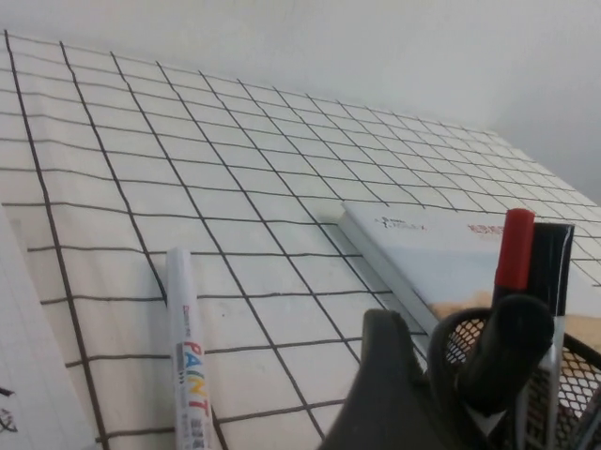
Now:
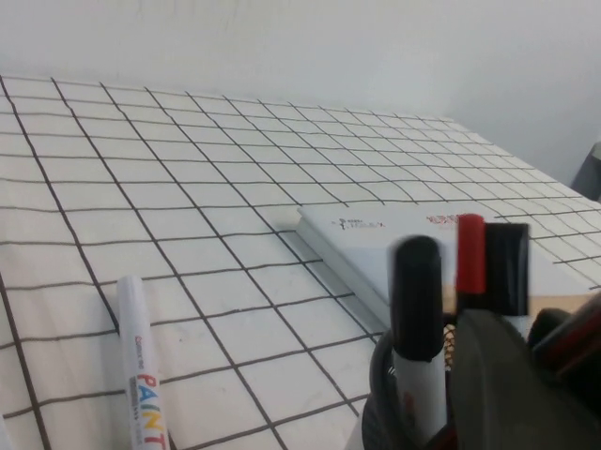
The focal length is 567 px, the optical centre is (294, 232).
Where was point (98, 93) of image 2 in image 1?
[154, 71]
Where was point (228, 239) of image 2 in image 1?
[272, 225]
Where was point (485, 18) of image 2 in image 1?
[541, 35]
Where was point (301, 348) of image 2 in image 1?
[338, 337]
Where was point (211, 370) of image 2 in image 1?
[252, 348]
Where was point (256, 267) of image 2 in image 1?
[298, 255]
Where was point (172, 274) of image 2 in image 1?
[217, 252]
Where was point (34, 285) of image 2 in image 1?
[88, 246]
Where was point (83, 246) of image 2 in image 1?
[134, 215]
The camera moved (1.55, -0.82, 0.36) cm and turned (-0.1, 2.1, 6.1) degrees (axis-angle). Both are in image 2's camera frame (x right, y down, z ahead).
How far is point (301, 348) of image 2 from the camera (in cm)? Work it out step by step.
Match in image 1: (338, 337)
Lens distortion: small
With the camera's turn undone = (338, 337) rotated by (0.1, -2.1, -6.1) degrees = (328, 332)
Disparity in x = 328 - 301 = 27 px
Pixels from centre = 328 - 294 = 34 px
Depth = (focal length * move right - pixels from centre * move ahead) / disparity = (567 * 1.55 - 34 * 0.36) / 27 = (878.85 - 12.24) / 27 = 866.61 / 27 = 32.1 cm
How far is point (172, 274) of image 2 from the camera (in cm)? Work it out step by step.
Match in image 1: (217, 252)
Lens distortion: small
With the camera's turn undone = (217, 252) rotated by (0.1, -2.1, -6.1) degrees = (198, 260)
Disparity in x = 198 - 172 = 26 px
Pixels from centre = 198 - 294 = -96 px
Depth = (focal length * move right - pixels from centre * move ahead) / disparity = (567 * 1.55 - (-96) * 0.36) / 26 = (878.85 - (-34.56)) / 26 = 913.41 / 26 = 35.1 cm
